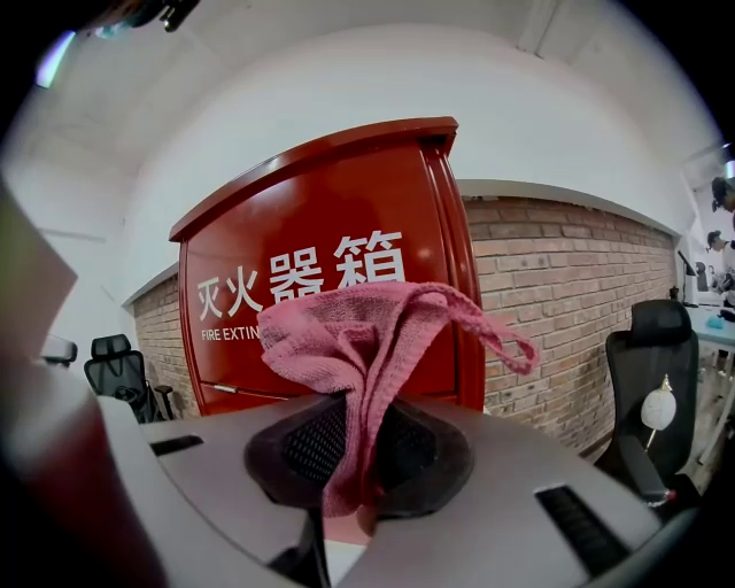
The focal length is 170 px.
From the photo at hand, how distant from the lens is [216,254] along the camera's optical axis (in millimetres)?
143

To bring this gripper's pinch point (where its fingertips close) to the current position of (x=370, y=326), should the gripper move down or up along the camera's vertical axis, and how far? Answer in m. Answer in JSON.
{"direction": "up", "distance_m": 0.037}

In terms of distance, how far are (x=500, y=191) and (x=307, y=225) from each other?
62.6 cm

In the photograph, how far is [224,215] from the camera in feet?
0.462

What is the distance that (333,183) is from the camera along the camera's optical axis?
0.383 feet

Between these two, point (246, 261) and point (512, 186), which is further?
point (512, 186)

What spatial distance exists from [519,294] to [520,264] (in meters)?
0.103

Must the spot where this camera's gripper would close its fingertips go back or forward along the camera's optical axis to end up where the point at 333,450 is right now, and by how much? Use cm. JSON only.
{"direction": "back", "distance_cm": 2.8}

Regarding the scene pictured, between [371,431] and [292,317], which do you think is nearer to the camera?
[371,431]

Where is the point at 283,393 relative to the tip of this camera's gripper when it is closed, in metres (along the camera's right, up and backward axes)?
(-0.065, -0.028, -0.026)

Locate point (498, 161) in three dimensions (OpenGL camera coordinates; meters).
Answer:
(0.393, 0.409, -0.356)

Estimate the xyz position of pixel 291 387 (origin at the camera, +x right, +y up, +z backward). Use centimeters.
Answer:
(-6.3, -7.4, -13.1)

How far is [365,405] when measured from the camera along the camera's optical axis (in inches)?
3.54

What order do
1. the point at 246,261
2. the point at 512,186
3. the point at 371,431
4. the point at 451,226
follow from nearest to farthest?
the point at 371,431
the point at 451,226
the point at 246,261
the point at 512,186

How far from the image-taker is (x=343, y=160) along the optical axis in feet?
0.378

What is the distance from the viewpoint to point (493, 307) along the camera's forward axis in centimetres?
49.4

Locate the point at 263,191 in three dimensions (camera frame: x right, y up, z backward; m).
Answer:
(-0.093, 0.099, -0.130)

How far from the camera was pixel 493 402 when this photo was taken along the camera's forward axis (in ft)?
1.602

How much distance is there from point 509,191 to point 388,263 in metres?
0.626

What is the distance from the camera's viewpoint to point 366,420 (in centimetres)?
8.9

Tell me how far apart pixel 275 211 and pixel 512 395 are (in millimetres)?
825

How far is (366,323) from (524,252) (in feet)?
2.255

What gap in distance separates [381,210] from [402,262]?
0.128ft

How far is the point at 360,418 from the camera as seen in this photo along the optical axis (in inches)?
3.52

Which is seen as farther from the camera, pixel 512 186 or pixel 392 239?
pixel 512 186

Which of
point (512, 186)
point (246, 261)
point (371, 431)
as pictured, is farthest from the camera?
point (512, 186)

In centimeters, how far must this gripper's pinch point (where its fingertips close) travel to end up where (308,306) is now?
5.8
